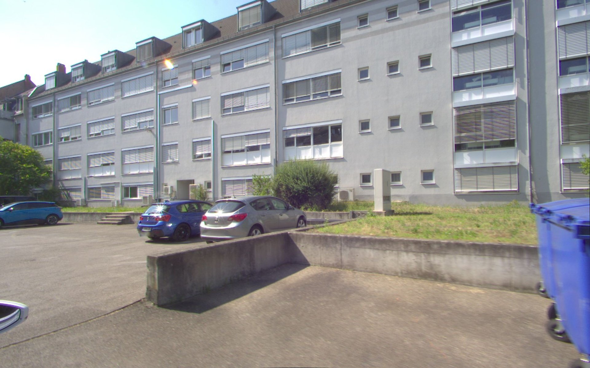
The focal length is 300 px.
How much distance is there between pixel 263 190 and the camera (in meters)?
18.4

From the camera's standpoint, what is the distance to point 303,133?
64.8 ft

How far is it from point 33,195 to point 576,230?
45611 mm

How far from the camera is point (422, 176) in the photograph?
16.6 metres

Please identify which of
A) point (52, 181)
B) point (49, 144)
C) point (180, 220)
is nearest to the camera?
point (180, 220)

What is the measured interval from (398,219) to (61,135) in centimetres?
3687

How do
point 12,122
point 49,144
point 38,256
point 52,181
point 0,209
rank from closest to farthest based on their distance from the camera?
point 38,256
point 0,209
point 52,181
point 49,144
point 12,122

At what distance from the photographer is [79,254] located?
850 centimetres

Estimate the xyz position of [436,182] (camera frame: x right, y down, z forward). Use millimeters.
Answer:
(7551, -339, 16180)

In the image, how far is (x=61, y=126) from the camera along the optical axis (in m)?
32.3

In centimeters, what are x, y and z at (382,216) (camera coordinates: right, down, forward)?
(320, 94, 1107)

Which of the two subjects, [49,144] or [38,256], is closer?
[38,256]

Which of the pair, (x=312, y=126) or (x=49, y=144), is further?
(x=49, y=144)

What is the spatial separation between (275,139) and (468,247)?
16.9 metres

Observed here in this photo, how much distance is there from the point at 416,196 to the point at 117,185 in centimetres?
2581

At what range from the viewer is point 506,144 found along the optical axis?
49.0 feet

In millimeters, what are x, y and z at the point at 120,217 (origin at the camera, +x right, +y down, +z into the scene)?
(-10819, 1674, 18705)

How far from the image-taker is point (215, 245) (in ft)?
30.4

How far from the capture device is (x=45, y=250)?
30.2ft

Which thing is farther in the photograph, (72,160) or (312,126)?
(72,160)

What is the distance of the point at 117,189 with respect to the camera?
27970 mm

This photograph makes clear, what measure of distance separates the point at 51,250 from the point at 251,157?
1369cm

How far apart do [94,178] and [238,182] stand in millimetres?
17221
